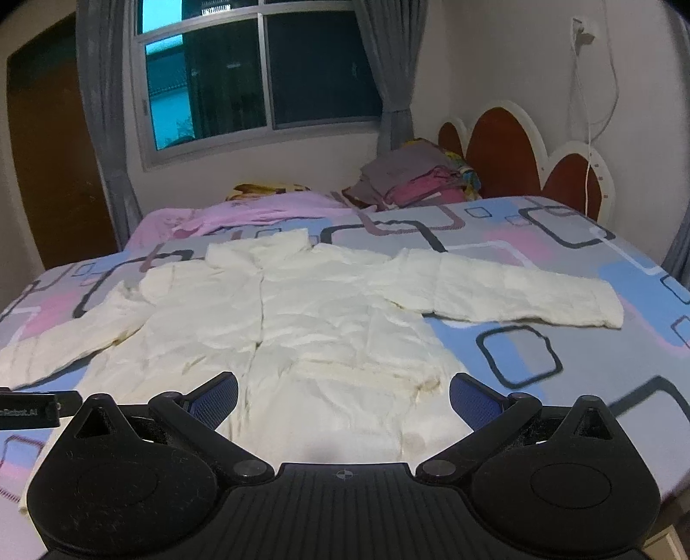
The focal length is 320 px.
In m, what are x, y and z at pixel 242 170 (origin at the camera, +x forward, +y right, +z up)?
(1.907, -0.673, 0.818)

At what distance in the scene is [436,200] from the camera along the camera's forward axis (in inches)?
58.81

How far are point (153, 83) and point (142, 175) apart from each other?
649mm

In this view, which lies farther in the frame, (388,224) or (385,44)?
(385,44)

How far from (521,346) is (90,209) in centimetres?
247.9

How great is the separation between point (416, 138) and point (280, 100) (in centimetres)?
95.4

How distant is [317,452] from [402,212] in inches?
28.36

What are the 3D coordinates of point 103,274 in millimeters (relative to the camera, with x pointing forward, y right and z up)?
(664, -631, 59)

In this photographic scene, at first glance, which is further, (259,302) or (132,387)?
(259,302)

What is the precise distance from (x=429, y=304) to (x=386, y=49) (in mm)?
1954

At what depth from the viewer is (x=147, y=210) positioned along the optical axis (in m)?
1.842

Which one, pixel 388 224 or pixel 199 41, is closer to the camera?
pixel 388 224

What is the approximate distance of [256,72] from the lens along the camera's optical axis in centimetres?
164.9

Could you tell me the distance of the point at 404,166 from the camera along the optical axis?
1.647 m

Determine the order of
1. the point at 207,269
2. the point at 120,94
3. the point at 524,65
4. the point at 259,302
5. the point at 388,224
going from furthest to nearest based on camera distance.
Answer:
the point at 120,94, the point at 524,65, the point at 388,224, the point at 207,269, the point at 259,302

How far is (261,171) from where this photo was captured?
6.358ft

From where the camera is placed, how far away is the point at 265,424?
0.279 metres

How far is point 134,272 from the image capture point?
25.93 inches

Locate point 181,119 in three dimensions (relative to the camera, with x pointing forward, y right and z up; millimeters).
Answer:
(1684, -1082, 1170)

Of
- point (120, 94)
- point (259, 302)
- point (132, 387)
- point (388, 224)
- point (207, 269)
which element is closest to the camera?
point (132, 387)

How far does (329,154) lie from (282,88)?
0.560 meters

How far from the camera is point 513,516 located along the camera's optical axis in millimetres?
39

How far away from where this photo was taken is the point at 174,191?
184.4cm
